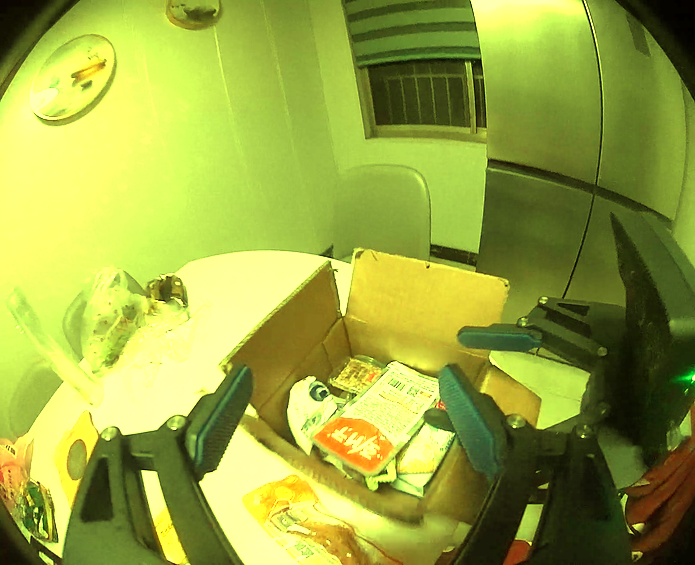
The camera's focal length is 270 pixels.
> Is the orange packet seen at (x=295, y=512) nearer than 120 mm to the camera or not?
no
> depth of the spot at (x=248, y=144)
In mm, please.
around 1173 mm
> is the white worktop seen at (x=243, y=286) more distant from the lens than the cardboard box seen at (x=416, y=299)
yes
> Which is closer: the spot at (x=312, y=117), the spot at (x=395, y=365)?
the spot at (x=395, y=365)
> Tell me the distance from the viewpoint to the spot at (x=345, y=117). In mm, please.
around 1556 mm
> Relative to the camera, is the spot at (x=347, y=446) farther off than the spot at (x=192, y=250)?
no
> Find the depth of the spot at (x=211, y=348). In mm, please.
around 430 mm
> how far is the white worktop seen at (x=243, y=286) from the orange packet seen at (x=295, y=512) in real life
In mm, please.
around 468 mm
